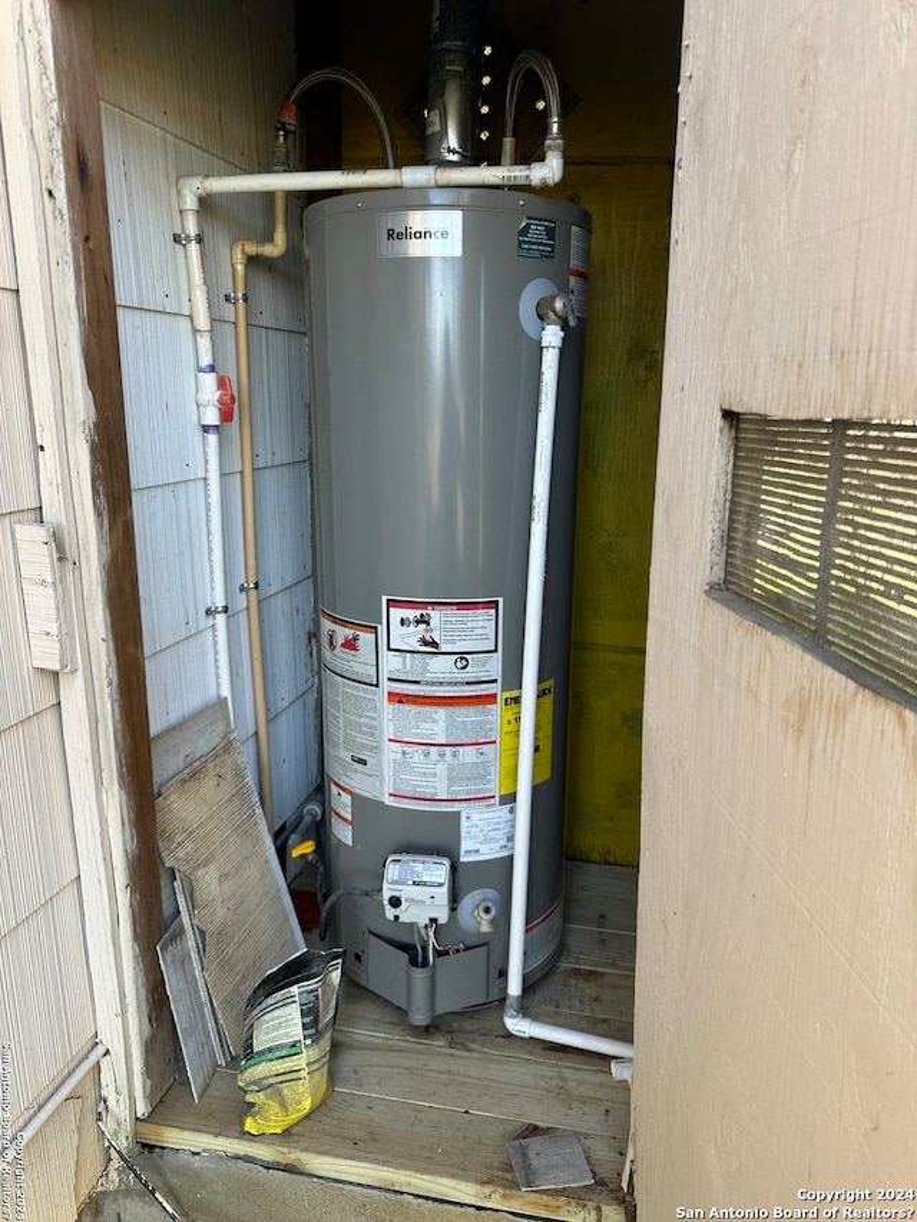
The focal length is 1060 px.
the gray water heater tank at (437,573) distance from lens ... 1.674 m
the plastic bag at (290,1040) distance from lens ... 1.578 m
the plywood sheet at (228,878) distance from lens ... 1.753 m
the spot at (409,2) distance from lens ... 2.044 m
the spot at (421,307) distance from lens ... 1.589 m
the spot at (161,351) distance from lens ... 1.644 m
